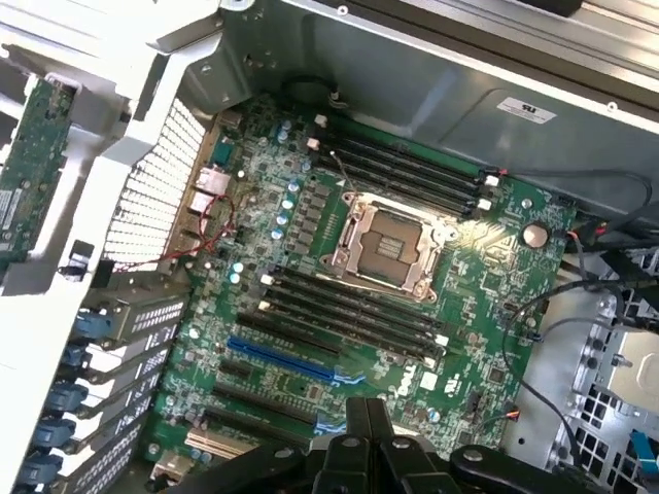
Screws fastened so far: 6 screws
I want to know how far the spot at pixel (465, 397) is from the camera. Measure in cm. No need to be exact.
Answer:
34 cm
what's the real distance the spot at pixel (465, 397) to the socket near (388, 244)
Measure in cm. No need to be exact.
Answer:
14 cm
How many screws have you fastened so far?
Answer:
6 screws
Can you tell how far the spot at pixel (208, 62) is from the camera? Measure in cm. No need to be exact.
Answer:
22 cm
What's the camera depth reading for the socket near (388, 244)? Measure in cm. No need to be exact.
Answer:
34 cm
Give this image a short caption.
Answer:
A robot gripper over a green motherboard in an open computer case.
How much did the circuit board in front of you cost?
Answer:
I can't tell from the image.
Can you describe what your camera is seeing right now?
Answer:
I see the inside of an open metal computer case with a large green circuit board, black and blue slots, several cables, and a black gripper at the bottom edge.
